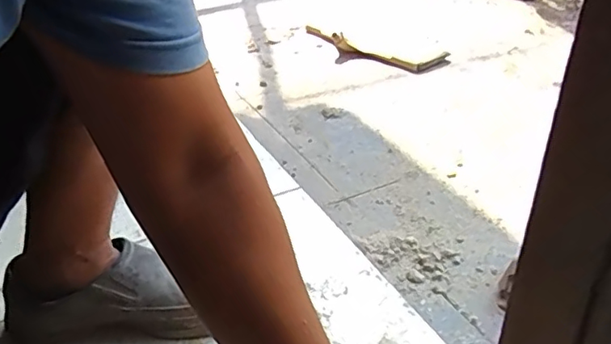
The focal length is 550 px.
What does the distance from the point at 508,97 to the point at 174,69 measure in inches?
39.47

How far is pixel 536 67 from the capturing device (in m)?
1.24

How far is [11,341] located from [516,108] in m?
0.94

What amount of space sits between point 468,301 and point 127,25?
52.5 centimetres

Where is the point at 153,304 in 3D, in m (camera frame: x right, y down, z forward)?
(-0.150, 0.130, 0.541)

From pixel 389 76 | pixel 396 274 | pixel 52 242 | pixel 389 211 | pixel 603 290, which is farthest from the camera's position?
pixel 389 76

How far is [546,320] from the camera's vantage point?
252mm

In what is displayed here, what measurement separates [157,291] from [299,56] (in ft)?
3.03

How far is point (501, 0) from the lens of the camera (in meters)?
2.29

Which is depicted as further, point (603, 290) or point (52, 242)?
point (52, 242)

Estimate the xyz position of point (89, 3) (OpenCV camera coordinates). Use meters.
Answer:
(-0.108, -0.084, 0.274)

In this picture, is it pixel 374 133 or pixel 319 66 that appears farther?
pixel 319 66

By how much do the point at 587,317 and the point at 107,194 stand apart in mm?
399

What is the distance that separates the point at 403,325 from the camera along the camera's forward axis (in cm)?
57.1

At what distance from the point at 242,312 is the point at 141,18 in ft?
0.65

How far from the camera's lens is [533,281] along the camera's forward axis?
0.834 feet

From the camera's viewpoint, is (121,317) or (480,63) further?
(480,63)

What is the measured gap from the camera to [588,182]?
8.18 inches

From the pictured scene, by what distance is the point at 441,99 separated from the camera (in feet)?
3.80

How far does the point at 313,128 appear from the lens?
1031 mm

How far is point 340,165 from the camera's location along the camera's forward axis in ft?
3.02

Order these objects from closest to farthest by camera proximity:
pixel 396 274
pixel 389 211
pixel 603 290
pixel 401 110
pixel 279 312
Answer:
pixel 603 290 < pixel 279 312 < pixel 396 274 < pixel 389 211 < pixel 401 110

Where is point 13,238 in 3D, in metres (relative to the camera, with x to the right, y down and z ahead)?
(-0.358, 0.082, 0.675)
